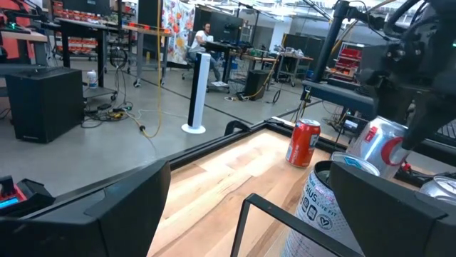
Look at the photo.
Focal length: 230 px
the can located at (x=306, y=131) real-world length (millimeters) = 126
